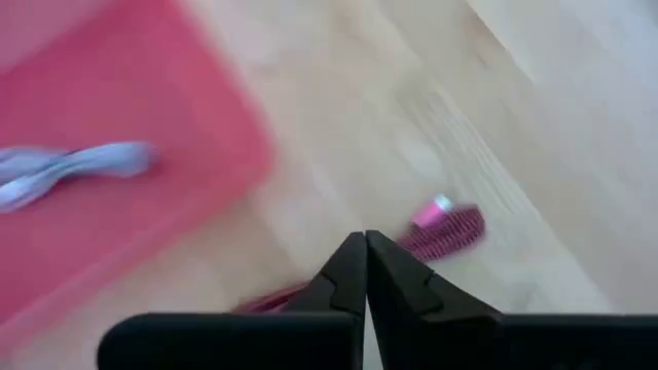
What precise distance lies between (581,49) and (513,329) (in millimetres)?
243

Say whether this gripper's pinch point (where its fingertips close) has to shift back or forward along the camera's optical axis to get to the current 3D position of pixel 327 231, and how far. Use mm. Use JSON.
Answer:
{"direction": "forward", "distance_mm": 97}

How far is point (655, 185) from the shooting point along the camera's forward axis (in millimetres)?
195

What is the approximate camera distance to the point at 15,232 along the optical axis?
0.708 ft

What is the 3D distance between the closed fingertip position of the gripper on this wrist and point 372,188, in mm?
101

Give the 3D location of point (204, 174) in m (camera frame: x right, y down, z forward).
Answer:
(-0.081, -0.008, 0.211)

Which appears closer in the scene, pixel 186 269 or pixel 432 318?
pixel 432 318

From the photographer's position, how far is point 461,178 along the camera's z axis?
20.4 centimetres

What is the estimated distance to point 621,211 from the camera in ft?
0.639

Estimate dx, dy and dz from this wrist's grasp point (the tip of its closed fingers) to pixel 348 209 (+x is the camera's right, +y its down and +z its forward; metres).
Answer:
(0.001, -0.004, 0.098)

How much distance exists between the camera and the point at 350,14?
220mm

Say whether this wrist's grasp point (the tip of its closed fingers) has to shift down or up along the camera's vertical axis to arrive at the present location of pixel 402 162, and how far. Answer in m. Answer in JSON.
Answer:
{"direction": "up", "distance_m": 0.033}

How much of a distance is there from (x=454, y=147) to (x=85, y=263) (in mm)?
246

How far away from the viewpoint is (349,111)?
21.3 cm

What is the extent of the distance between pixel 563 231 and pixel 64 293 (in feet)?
1.030

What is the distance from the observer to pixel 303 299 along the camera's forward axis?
0.061 m

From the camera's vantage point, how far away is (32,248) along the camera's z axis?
0.214m

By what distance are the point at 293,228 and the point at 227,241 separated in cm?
4.3

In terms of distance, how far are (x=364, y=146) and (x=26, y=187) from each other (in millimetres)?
213

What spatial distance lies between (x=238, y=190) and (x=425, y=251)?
12.1 centimetres

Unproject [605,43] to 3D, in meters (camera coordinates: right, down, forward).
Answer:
(0.172, -0.090, 0.205)

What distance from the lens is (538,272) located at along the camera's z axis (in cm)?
19.5

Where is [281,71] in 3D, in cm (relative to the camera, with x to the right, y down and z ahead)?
(-3.3, -7.6, 21.9)

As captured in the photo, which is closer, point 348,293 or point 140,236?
point 348,293

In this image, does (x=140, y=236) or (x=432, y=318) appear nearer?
(x=432, y=318)
